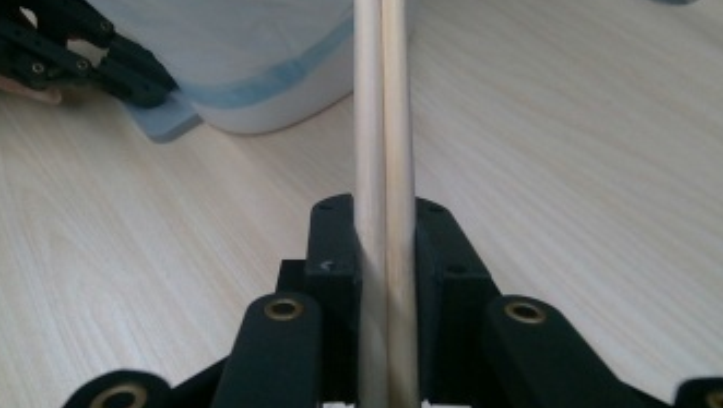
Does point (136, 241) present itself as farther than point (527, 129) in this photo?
No

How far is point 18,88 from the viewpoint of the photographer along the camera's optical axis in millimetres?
270

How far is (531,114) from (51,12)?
298mm

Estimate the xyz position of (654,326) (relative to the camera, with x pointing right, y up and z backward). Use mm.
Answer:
(146, -61, -248)

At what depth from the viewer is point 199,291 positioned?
0.251 meters

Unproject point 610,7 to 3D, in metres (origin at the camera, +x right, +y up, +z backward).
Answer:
(0.181, 0.143, -0.355)

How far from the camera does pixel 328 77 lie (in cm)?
27.7

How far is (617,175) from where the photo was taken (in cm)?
28.8

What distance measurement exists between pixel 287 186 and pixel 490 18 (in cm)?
19.7

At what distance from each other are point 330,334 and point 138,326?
0.668 feet

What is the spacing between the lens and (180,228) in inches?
10.56

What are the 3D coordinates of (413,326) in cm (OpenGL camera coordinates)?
(0.9, -2.2, -8.5)

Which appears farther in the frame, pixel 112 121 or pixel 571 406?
pixel 112 121

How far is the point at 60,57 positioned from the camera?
25.0 cm

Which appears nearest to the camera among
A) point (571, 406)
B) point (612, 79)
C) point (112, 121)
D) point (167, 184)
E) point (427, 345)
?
point (571, 406)

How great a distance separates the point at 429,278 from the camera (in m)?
0.079

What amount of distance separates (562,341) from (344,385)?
0.035 meters

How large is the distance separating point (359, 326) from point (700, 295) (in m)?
0.247

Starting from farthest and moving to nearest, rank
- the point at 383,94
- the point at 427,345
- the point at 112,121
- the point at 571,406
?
the point at 112,121
the point at 383,94
the point at 427,345
the point at 571,406

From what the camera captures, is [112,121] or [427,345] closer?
[427,345]

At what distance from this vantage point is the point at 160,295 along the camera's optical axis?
0.249m

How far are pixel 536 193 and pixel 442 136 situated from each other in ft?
0.213

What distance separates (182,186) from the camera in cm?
28.1
